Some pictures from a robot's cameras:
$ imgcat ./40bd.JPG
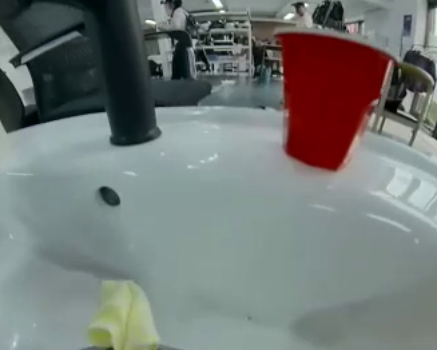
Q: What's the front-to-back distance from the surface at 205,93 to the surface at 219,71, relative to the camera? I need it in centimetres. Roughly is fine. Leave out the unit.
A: 448
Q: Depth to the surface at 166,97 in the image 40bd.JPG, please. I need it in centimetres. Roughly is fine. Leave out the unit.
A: 52
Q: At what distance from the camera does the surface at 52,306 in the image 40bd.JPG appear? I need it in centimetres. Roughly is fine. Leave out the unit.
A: 12
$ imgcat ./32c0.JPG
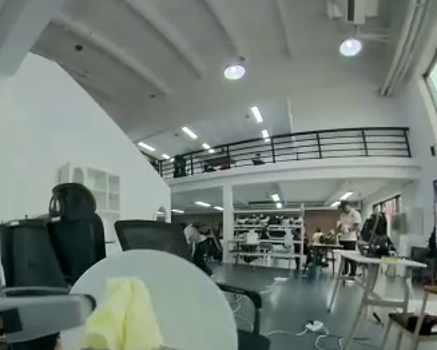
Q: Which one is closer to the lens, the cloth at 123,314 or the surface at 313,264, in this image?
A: cloth at 123,314
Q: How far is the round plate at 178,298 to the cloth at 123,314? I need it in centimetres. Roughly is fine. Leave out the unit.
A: 6
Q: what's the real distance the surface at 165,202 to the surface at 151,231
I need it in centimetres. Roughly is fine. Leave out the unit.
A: 351
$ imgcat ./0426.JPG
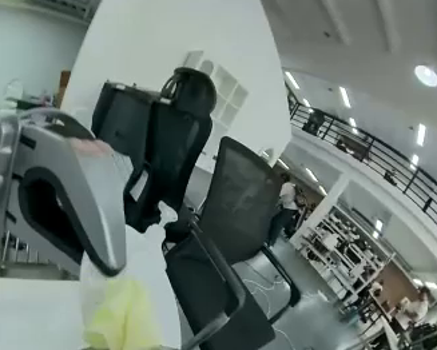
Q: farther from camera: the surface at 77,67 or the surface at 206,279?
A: surface at 77,67
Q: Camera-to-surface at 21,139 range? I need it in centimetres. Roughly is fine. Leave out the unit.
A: 9
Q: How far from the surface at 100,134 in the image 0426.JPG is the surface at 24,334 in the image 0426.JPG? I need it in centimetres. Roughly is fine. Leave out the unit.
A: 149
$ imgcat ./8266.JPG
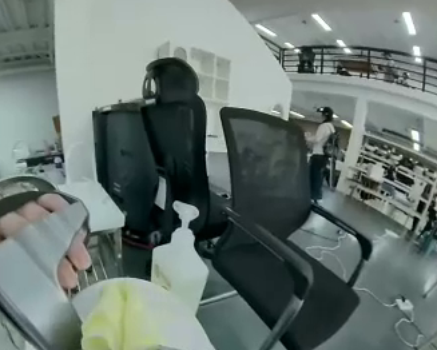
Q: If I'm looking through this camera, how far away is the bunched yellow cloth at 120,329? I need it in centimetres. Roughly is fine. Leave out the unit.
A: 7
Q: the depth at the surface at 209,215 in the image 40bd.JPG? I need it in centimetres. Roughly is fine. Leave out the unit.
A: 13
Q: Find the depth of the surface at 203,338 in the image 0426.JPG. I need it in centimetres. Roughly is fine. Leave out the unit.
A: 49
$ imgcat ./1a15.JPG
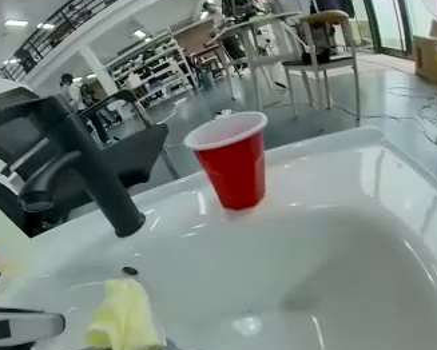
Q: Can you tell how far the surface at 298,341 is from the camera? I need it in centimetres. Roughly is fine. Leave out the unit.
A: 18
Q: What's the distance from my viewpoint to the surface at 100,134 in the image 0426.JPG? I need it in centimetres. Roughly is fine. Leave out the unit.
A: 141
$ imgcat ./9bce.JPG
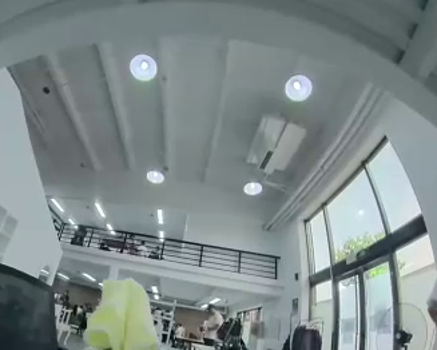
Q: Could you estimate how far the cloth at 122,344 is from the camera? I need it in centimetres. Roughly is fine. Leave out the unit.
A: 6
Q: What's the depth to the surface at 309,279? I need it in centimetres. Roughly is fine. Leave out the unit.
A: 497
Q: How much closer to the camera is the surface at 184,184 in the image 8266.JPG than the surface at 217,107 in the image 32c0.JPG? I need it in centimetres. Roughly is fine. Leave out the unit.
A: 543
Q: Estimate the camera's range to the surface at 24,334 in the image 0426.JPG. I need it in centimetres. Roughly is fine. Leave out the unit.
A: 17
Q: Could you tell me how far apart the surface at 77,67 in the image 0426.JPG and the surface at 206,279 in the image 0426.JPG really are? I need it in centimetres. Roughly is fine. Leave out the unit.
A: 164
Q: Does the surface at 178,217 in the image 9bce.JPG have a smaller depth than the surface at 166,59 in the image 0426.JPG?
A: No
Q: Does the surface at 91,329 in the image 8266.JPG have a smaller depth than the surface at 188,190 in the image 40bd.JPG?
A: Yes
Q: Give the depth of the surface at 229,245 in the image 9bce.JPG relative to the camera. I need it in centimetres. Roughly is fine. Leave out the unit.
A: 615
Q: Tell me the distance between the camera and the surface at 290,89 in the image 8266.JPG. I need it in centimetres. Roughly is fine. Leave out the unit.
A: 409
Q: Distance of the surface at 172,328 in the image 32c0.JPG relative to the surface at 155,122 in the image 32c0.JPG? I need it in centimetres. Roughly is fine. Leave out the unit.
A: 708
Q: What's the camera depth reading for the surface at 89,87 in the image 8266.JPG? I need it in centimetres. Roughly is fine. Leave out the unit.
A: 141
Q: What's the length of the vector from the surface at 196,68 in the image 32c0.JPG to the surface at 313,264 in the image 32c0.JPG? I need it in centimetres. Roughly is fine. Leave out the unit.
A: 558
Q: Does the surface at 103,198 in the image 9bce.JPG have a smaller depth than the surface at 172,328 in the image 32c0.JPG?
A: No
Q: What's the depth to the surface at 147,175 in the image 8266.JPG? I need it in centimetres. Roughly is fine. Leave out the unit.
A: 119
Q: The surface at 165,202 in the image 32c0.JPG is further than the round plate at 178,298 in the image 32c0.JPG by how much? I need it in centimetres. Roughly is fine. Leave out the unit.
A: 417
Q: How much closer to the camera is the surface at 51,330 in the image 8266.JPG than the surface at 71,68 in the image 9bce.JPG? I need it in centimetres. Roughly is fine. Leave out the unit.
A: 398
